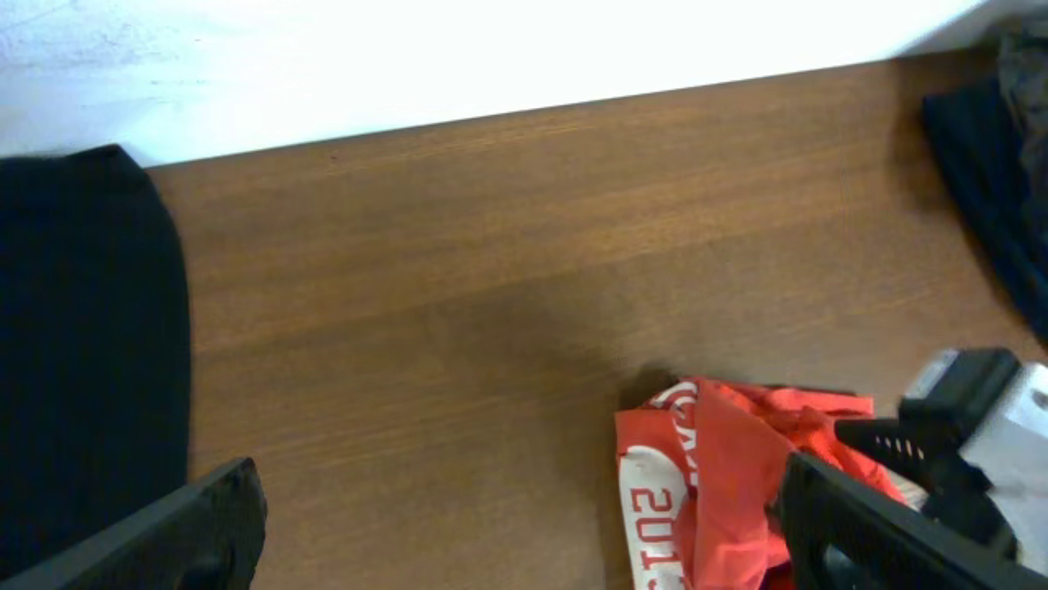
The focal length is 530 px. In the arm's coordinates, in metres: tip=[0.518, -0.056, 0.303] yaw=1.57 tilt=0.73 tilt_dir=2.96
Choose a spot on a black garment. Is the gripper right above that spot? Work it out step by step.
Black garment: at (92, 271)
Where the gripper would land: (455, 449)
Offset right in the image ≈ -0.262 m
Offset up in the image ≈ 0.118 m
Image right, in the arm's axes = (cos(yaw), sin(yaw)) = (cos(1.57), sin(1.57)) = (0.001, 1.000)
Image up, in the arm's axes = (-sin(yaw), cos(yaw)) = (-1.000, 0.001)
Move = offset right · image right + offset up · image up = -0.262 · (0.001, 1.000) + 0.118 · (-1.000, 0.001) = (-0.118, -0.262) m
New position = tip + move = (0.518, -0.056) + (-0.118, -0.262) = (0.400, -0.318) m
Length of the move = √((-0.118)² + (-0.262)²) = 0.287 m
Lined up (within 0.02 m)? 0.287 ≥ 0.02, so no
